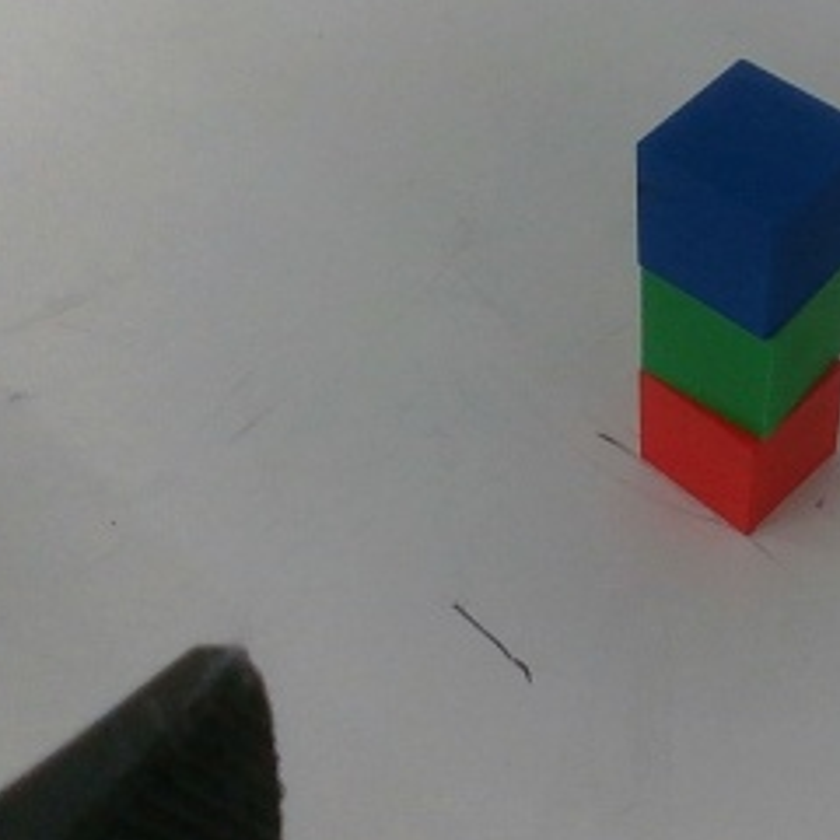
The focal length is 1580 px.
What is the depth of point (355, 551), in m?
0.537
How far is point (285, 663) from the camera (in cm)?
50.9
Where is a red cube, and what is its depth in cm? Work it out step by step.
Pixel: (736, 470)
Edges: (642, 454), (834, 444)
Span in the image = sqrt((834 - 642)^2 + (454 - 444)^2) = 192 px
Physical span ≈ 6.7 cm
Distance from the camera = focal length * physical span / span in the image = 1580 * 6.7 / 192 = 55.1 cm
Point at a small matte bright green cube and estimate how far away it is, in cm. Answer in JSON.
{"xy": [743, 372], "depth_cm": 49.1}
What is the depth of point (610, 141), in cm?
67.1
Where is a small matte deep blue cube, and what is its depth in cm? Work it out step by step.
Pixel: (761, 155)
Edges: (691, 291), (809, 96)
Span in the image = sqrt((809 - 691)^2 + (291 - 96)^2) = 228 px
Physical span ≈ 6.7 cm
Distance from the camera = focal length * physical span / span in the image = 1580 * 6.7 / 228 = 46.4 cm
